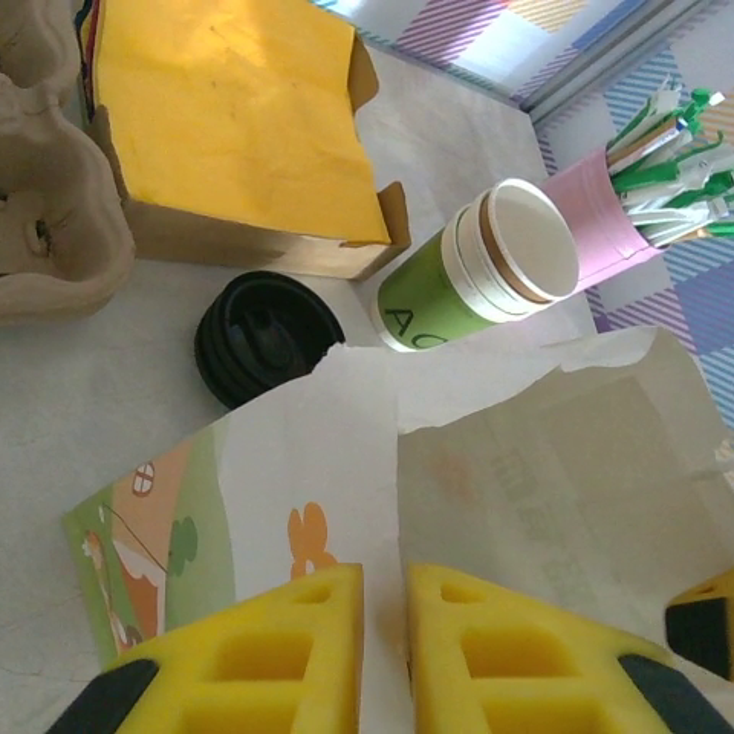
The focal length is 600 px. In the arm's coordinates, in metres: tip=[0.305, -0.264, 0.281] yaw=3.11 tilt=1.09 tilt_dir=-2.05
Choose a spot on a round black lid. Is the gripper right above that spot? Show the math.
Round black lid: at (268, 329)
Where the gripper would land: (18, 644)
Error right in the image: about 0.091 m
Error up in the image: about 0.182 m
Image right, in the arm's axes = (cos(yaw), sin(yaw)) = (cos(3.11), sin(3.11)) = (-1.000, 0.032)
Image up, in the arm's axes = (-sin(yaw), cos(yaw)) = (-0.032, -1.000)
Move = error right * image right + error up * image up = 0.091 * (-1.000, 0.032) + 0.182 * (-0.032, -1.000) = (-0.097, -0.179) m
Target = tip + move = (0.305, -0.264) + (-0.097, -0.179) = (0.208, -0.443) m
Length of the move = sqrt((-0.097)^2 + (-0.179)^2) = 0.204 m
Lined up (within 0.02 m)? 0.204 >= 0.02, so no
